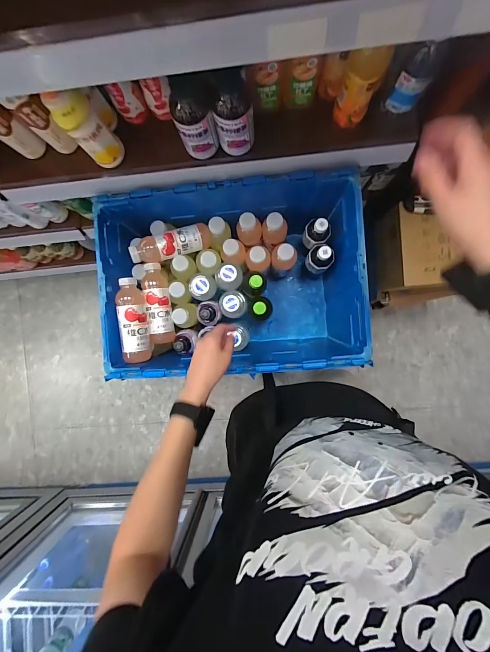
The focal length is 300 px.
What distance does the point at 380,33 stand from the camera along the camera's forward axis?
329 millimetres

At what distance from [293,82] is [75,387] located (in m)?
1.532

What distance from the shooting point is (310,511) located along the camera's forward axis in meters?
0.278

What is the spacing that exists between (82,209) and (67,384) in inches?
39.04

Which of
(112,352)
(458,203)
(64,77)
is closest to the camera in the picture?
(458,203)

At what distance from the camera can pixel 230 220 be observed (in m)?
0.766

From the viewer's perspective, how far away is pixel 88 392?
1494 millimetres

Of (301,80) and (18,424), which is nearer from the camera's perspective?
(301,80)

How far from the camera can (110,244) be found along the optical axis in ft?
2.361

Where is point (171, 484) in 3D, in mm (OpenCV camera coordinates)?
(-97, 212, 397)

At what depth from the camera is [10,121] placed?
561 millimetres

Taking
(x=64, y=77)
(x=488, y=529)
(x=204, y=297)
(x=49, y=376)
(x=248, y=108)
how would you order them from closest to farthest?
(x=488, y=529) → (x=248, y=108) → (x=204, y=297) → (x=64, y=77) → (x=49, y=376)

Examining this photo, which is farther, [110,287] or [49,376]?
[49,376]

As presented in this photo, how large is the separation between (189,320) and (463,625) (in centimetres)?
71.4

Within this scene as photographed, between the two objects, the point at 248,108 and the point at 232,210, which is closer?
the point at 248,108

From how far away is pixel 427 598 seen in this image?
0.660 ft

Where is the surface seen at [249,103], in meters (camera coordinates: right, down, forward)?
(0.007, -0.374, 0.501)

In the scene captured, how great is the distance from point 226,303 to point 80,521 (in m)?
1.271

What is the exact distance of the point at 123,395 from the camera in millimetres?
1465

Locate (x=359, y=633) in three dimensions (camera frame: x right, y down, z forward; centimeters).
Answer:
(7.0, 19.0, 18.4)

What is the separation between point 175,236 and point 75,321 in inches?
43.84

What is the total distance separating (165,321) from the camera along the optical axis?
0.736 meters

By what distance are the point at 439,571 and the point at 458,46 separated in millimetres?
730
